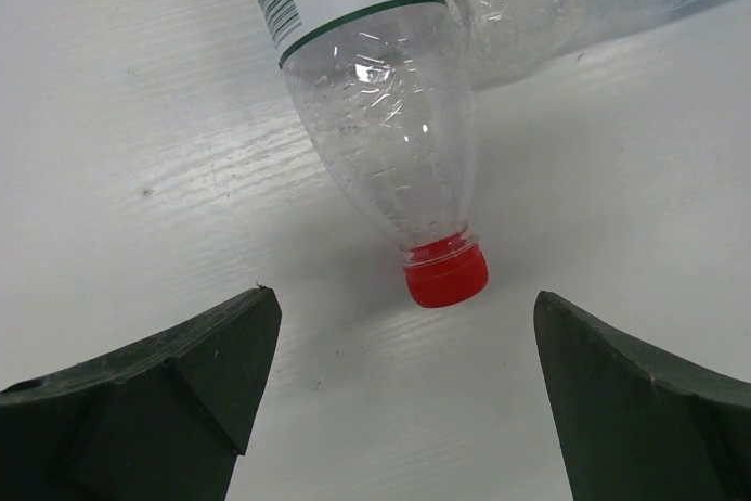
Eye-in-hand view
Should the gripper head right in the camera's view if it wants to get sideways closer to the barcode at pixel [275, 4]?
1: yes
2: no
2
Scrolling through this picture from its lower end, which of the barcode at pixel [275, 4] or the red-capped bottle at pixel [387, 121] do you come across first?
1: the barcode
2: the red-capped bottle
2
